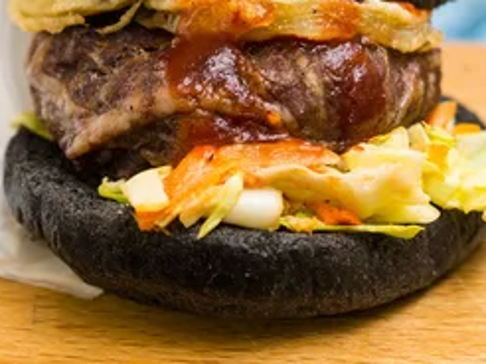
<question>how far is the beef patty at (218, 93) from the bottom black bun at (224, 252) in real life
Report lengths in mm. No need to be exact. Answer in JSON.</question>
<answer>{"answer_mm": 37}</answer>
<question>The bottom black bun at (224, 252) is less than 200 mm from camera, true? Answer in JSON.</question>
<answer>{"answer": false}</answer>
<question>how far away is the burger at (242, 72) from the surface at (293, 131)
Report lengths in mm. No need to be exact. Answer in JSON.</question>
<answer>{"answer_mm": 18}</answer>
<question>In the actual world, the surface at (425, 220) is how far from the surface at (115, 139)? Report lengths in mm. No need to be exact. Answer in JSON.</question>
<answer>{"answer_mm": 72}</answer>
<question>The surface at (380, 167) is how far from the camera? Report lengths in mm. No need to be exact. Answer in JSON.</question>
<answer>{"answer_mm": 386}</answer>
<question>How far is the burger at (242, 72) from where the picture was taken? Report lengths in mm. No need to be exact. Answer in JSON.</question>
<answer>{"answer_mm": 393}</answer>
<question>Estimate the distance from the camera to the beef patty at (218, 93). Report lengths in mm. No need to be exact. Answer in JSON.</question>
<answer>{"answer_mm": 390}</answer>
